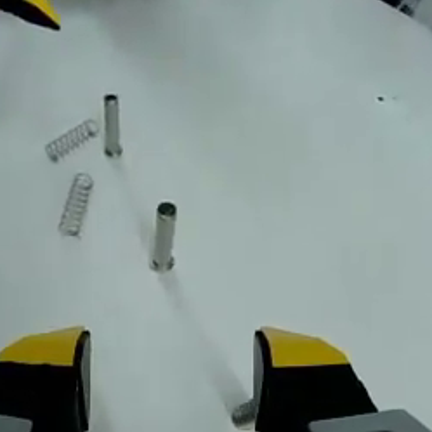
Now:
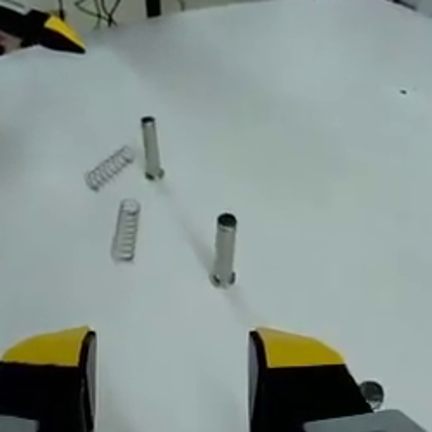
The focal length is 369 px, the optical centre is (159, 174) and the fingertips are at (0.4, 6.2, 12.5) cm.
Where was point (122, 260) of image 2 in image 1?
[69, 234]
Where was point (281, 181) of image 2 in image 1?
[238, 172]
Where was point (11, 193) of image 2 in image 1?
out of view
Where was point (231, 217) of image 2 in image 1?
[172, 207]
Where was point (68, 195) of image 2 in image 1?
[27, 162]
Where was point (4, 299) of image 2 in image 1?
out of view
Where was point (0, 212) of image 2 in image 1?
out of view
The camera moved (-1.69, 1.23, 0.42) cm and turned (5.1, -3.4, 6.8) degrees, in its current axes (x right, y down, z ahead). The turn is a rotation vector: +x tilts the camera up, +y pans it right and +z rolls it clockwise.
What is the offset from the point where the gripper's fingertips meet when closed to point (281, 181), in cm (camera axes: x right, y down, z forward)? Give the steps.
Match in image 1: (238, 172)
Lens distortion: too large to triangulate
Depth by eye ≈ 30.3 cm
Right of the camera ≈ 10.5 cm
Down from the camera ≈ 0.6 cm
From the fingertips = (right, down, depth) - fingertips = (10.5, 0.6, 30.3) - (0.4, 6.2, 12.5) = (10.1, -5.6, 17.8) cm
Between the fingers? no
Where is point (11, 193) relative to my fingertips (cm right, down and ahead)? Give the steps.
Match in image 1: out of view, so can't triangulate
Depth by eye ≈ 31.9 cm
Right of the camera ≈ -13.6 cm
Down from the camera ≈ 1.7 cm
From the fingertips = (right, down, depth) - fingertips = (-13.6, 1.7, 31.9) - (0.4, 6.2, 12.5) = (-14.0, -4.5, 19.4) cm
Between the fingers? no
